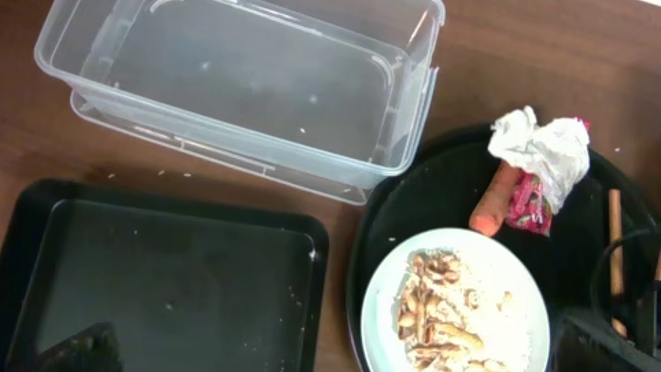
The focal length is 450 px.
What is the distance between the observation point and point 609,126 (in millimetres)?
527

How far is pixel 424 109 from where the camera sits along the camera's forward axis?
15.35 inches

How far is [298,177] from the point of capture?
456mm

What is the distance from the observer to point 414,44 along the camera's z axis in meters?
0.465

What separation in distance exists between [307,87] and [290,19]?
0.083 m

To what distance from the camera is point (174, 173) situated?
1.462ft

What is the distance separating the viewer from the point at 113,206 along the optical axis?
0.425m

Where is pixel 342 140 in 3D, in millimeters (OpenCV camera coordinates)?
(13, -48, 476)

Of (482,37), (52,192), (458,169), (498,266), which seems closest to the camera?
(52,192)

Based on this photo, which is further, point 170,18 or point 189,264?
point 170,18

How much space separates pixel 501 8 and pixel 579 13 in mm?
110

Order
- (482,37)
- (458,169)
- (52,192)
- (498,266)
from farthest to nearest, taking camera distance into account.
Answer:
1. (482,37)
2. (458,169)
3. (498,266)
4. (52,192)

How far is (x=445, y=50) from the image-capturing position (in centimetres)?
52.7

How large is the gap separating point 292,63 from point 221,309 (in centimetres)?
26.7

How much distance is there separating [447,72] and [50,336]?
1.583 feet

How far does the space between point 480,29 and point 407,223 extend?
26.5 cm

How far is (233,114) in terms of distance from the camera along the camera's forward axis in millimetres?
468

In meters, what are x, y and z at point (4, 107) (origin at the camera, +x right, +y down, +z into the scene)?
(-0.321, -0.077, 0.443)

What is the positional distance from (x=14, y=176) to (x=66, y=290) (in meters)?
0.123

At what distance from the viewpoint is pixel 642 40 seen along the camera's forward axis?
569 millimetres

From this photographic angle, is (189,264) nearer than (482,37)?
Yes

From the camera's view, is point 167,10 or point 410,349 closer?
point 410,349

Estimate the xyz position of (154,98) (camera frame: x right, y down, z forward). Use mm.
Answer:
(-182, -91, 464)
